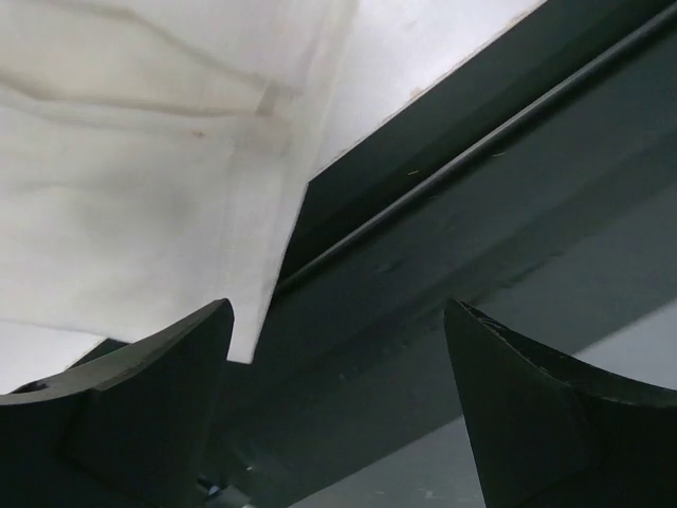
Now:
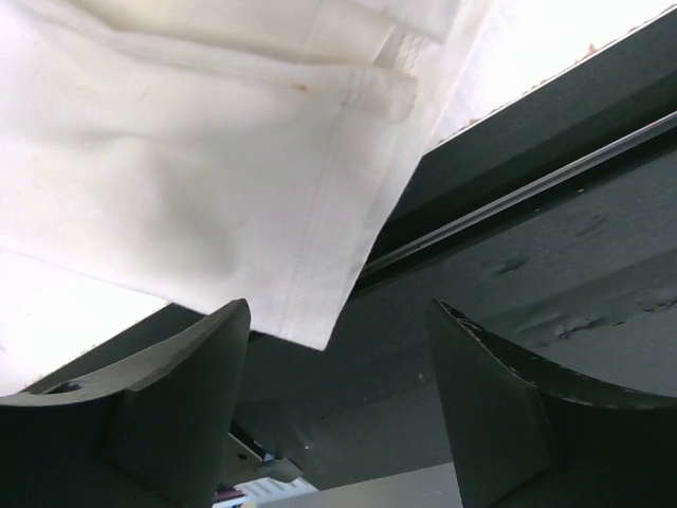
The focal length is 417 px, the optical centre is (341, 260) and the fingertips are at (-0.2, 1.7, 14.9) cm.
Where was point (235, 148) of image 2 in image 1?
[148, 188]
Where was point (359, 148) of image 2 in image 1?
[254, 180]
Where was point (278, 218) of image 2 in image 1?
[194, 245]
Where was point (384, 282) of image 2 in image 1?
[295, 293]
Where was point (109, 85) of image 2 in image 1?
[32, 144]
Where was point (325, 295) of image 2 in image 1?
[244, 310]
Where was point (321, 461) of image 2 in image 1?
[265, 482]
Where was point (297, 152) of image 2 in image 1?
[203, 188]
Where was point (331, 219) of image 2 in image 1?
[241, 242]
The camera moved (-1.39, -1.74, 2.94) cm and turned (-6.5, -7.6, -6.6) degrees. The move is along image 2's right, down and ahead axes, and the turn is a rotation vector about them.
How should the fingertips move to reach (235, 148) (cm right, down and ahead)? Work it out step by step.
Same point in image 1: (148, 188)
Lens distortion: small
Without the rotation = (148, 188) rotated by (6.5, 7.6, 6.6) degrees = (219, 125)
Parallax in y = 125 - 148 = -23 px
Pixels from centre = 125 - 260 = -135 px
Depth = (focal length * move down - pixels from centre * move ahead) / parallax = (417 * (-1.74) - (-135) * 2.94) / (-23) = (-725.58 - (-396.9)) / (-23) = -328.68 / (-23) = 14.3 cm
Right of the camera = (x - centre x) * depth / focal length = (235 - 341) * 14.3 / 417 = -3.6 cm
Down from the camera = (y - centre y) * depth / focal length = (148 - 260) * 14.3 / 417 = -3.8 cm
From the fingertips = (right, down, depth) - fingertips = (-3.6, -3.8, 14.3) - (-0.2, 1.7, 14.9) = (-3.4, -5.5, -0.6) cm
Between the fingers? no
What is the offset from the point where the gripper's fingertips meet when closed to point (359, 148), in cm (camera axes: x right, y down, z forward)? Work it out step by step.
Same point in image 1: (254, 180)
Lens distortion: small
Without the rotation = (254, 180) rotated by (6.5, 7.6, 6.6) degrees = (321, 125)
Parallax in x = 321 - 359 = -38 px
Pixels from centre = 321 - 341 = -20 px
Depth = (focal length * move right - pixels from centre * move ahead) / parallax = (417 * (-1.39) - (-20) * 2.94) / (-38) = (-579.63 - (-58.8)) / (-38) = -520.83 / (-38) = 13.7 cm
Right of the camera = (x - centre x) * depth / focal length = (359 - 341) * 13.7 / 417 = 0.6 cm
Down from the camera = (y - centre y) * depth / focal length = (148 - 260) * 13.7 / 417 = -3.7 cm
From the fingertips = (right, down, depth) - fingertips = (0.6, -3.7, 13.7) - (-0.2, 1.7, 14.9) = (0.8, -5.4, -1.2) cm
Between the fingers? no
